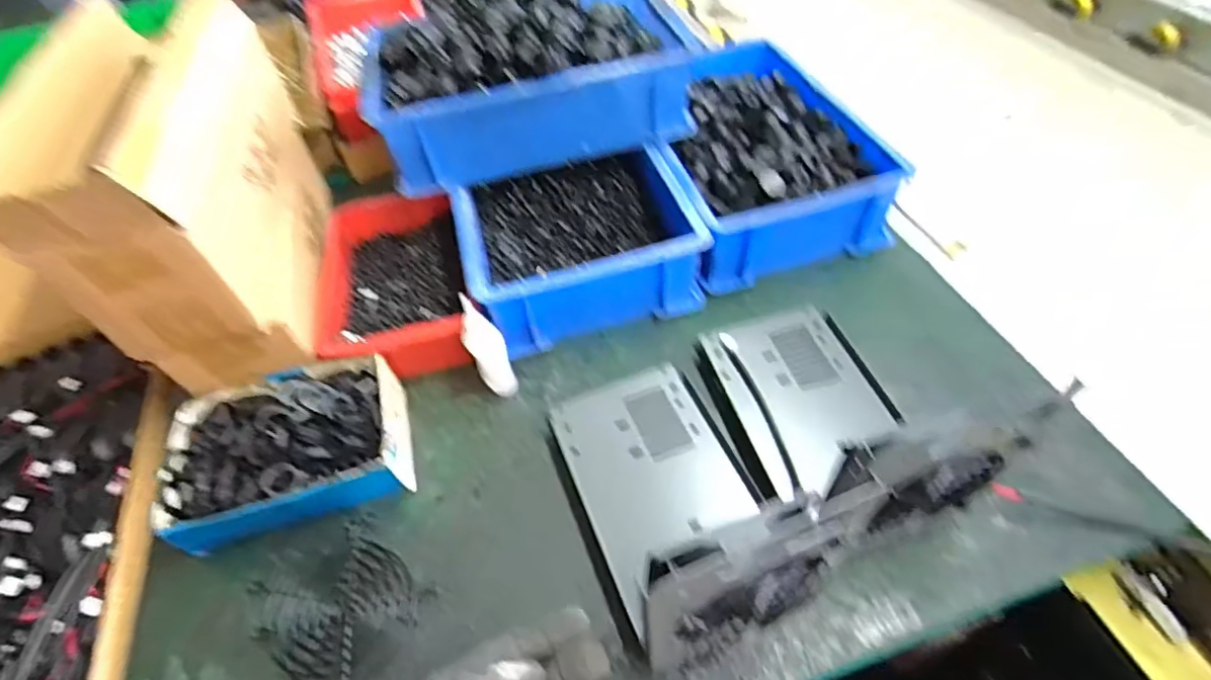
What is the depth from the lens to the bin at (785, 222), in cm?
62.4
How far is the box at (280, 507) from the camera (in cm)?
44.0
